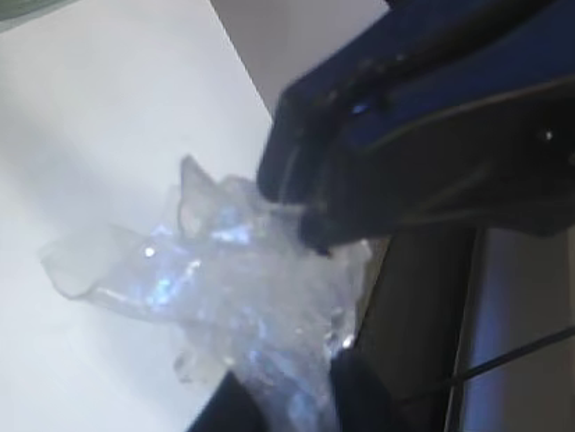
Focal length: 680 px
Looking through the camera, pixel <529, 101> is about 4.3 inches away.
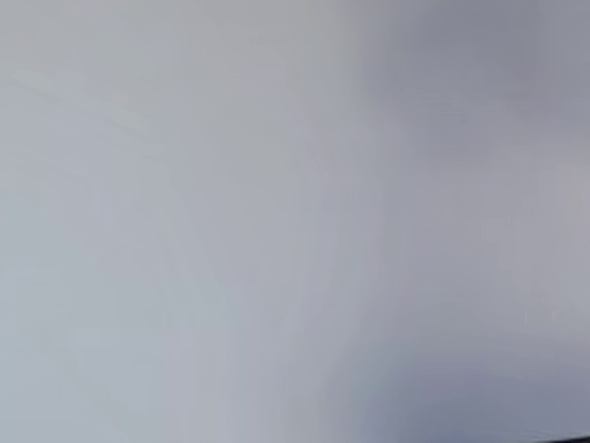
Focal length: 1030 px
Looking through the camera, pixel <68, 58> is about 13.5 inches away.
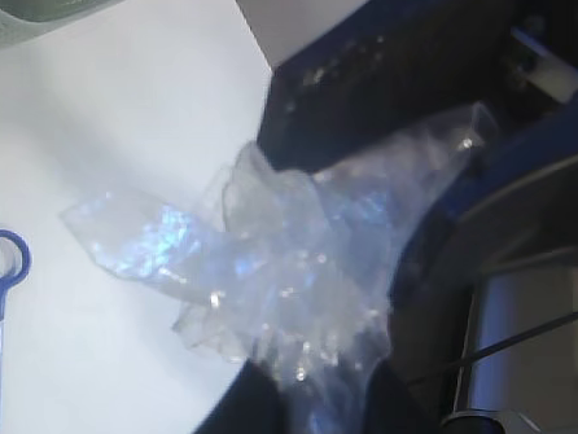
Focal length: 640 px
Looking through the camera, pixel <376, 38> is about 4.8 inches away.
